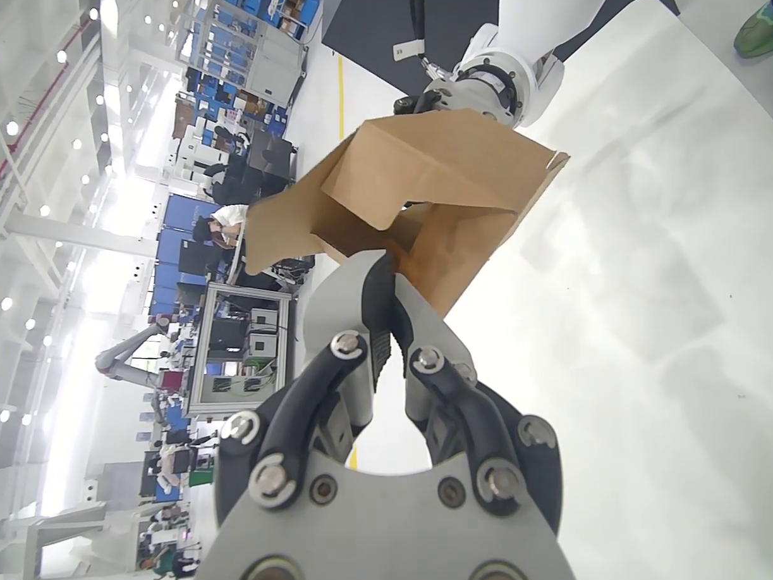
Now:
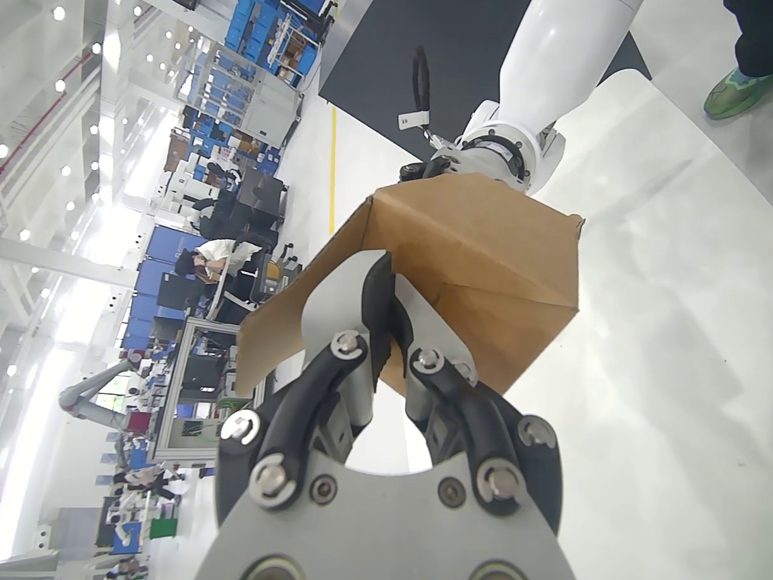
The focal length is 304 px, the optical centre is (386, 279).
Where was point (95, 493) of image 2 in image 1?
[136, 448]
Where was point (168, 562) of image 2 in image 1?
[207, 507]
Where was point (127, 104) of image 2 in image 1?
[130, 71]
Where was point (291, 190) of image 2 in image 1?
[300, 151]
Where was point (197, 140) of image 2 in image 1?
[202, 104]
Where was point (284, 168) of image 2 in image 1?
[292, 128]
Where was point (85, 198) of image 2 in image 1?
[99, 170]
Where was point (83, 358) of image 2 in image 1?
[114, 326]
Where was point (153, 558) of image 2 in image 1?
[193, 504]
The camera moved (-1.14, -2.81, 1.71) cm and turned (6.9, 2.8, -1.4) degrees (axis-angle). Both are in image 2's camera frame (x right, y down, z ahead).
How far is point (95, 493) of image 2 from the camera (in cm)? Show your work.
In image 1: (136, 448)
Lens distortion: too large to triangulate
Depth ≈ 502.6 cm
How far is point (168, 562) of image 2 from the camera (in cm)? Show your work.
In image 1: (207, 507)
Lens distortion: too large to triangulate
Depth ≈ 483.0 cm
